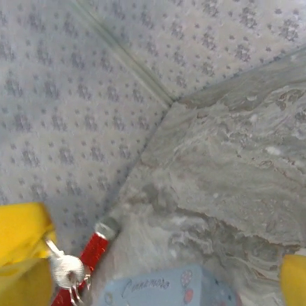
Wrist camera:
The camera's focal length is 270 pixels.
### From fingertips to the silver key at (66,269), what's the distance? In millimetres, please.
67 mm

